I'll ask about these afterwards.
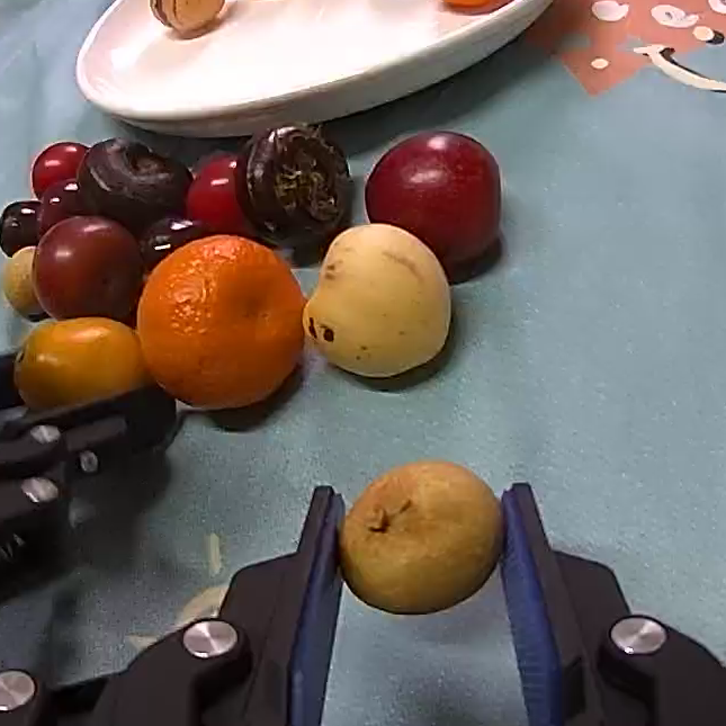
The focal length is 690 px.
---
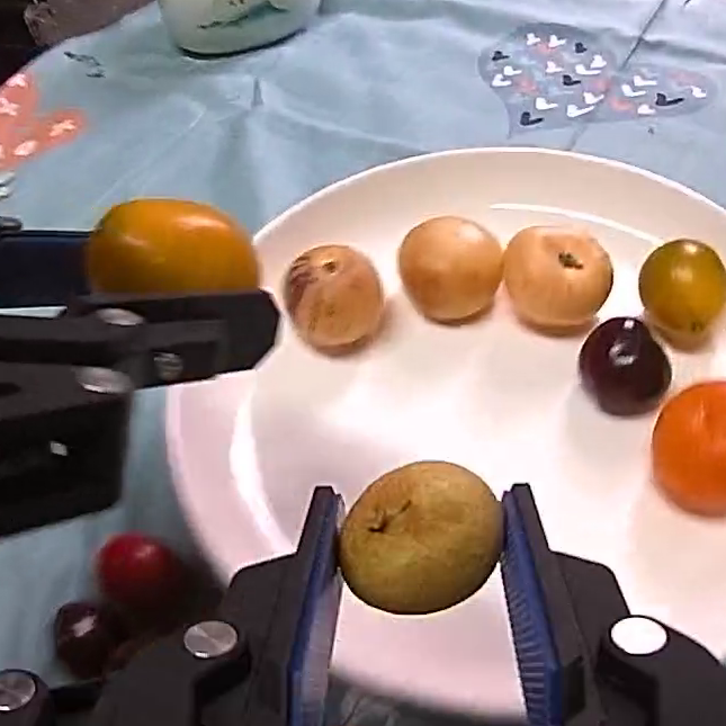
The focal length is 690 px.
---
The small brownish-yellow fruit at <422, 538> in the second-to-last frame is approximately 2.6 centimetres in width.
